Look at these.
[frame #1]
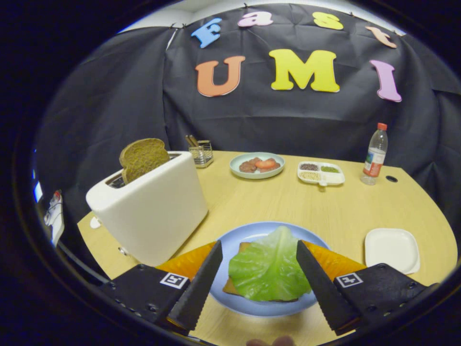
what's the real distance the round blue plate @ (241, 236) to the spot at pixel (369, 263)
252 millimetres
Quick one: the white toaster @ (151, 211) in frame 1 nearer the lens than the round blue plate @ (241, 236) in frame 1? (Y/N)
Y
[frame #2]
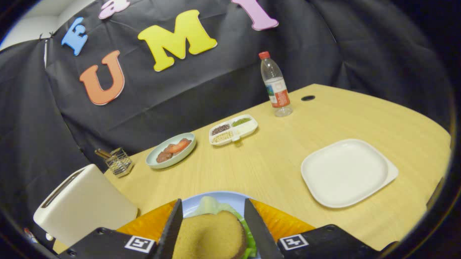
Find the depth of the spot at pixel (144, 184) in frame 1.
193 millimetres
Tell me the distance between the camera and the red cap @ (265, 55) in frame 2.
433 millimetres
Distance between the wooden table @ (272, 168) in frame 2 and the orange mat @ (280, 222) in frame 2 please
219 millimetres
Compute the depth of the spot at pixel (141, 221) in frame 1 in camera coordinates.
185 millimetres
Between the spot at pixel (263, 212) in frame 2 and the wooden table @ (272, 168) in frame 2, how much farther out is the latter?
196 millimetres
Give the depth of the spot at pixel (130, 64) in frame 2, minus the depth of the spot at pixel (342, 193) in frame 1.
341 millimetres
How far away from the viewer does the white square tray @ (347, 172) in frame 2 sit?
198 millimetres
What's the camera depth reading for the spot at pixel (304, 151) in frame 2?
316 millimetres
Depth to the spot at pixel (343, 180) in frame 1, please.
395 millimetres
